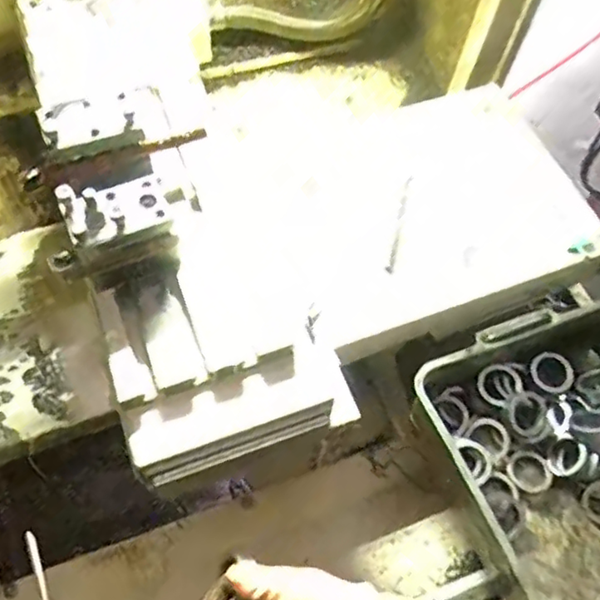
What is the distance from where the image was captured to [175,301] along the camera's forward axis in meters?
0.623

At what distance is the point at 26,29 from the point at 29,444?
0.530 metres

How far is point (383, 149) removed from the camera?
112.4cm

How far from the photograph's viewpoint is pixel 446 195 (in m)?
1.052

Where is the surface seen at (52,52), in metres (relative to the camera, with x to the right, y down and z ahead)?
(-0.316, -0.316, 0.778)

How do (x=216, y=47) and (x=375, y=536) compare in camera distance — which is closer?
(x=375, y=536)

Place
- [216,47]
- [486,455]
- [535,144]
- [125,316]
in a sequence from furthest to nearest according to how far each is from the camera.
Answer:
[216,47] → [535,144] → [486,455] → [125,316]

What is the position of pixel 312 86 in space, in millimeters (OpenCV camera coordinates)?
(23, -407, 1156)

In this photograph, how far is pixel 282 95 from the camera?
1.188 m

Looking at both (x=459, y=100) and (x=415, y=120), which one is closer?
(x=459, y=100)

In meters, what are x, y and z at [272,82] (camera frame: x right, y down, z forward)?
(-0.053, -0.413, 1.156)

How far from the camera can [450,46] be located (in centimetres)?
108.5

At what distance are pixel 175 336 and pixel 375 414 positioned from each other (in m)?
0.414

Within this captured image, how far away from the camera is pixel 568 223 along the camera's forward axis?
0.841 m

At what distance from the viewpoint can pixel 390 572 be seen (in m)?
0.786

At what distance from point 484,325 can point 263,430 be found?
313mm

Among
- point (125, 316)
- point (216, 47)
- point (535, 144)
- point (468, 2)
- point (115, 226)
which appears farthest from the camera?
point (216, 47)

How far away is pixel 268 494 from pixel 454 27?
0.831 meters

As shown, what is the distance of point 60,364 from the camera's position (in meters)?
0.678

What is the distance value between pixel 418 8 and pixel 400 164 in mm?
280

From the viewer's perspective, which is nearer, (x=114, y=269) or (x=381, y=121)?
(x=114, y=269)

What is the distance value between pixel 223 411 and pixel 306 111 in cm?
77.2

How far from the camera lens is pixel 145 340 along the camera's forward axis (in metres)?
0.607
